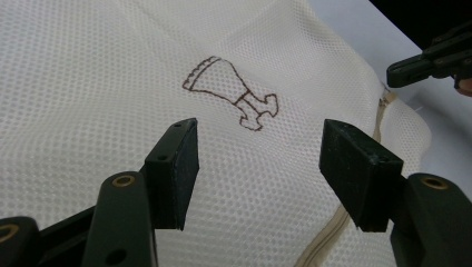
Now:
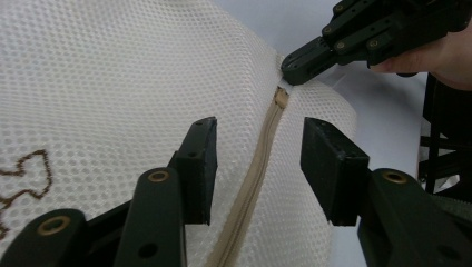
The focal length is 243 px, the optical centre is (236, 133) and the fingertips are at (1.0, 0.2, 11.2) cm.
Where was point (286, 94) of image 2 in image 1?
[384, 105]
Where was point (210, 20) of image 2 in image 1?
[340, 51]
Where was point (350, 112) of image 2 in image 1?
[426, 134]
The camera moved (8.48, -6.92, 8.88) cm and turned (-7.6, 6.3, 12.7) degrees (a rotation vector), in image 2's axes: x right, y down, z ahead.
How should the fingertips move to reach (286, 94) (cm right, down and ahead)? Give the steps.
In image 1: (384, 105)
Lens distortion: small
Corrected for the turn = (384, 105) rotated by (7.6, -6.3, -12.7) degrees = (341, 46)
Shift in x = 341 − 286 = 55 px
Pixels from centre = 341 − 236 = 105 px
Depth = (focal length × move right − pixels from centre × move ahead) / shift = (243 × 8.48 − 105 × 8.88) / 55 = (2060.64 − 932.4) / 55 = 1128.24 / 55 = 20.5 cm
Right of the camera = (x − centre x) × depth / focal length = (286 − 236) × 20.5 / 243 = 4.2 cm
Down from the camera = (y − centre y) × depth / focal length = (94 − 133) × 20.5 / 243 = -3.3 cm
Offset = (right, down, depth) − fingertips = (4.2, -3.3, 20.5) − (1.0, 0.2, 11.2) = (3.2, -3.5, 9.3) cm
Between the fingers? no
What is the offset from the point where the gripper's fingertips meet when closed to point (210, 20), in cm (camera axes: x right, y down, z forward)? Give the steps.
In image 1: (340, 51)
Lens distortion: small
Corrected for the turn = (340, 51) rotated by (7.6, -6.3, -12.7) degrees = (291, -2)
Shift in x = 291 − 210 = 81 px
Pixels from centre = 291 − 236 = 55 px
Depth = (focal length × move right − pixels from centre × move ahead) / shift = (243 × 8.48 − 55 × 8.88) / 81 = (2060.64 − 488.4) / 81 = 1572.24 / 81 = 19.4 cm
Right of the camera = (x − centre x) × depth / focal length = (210 − 236) × 19.4 / 243 = -2.1 cm
Down from the camera = (y − centre y) × depth / focal length = (20 − 133) × 19.4 / 243 = -9.0 cm
Offset = (right, down, depth) − fingertips = (-2.1, -9.0, 19.4) − (1.0, 0.2, 11.2) = (-3.1, -9.2, 8.2) cm
Between the fingers? no
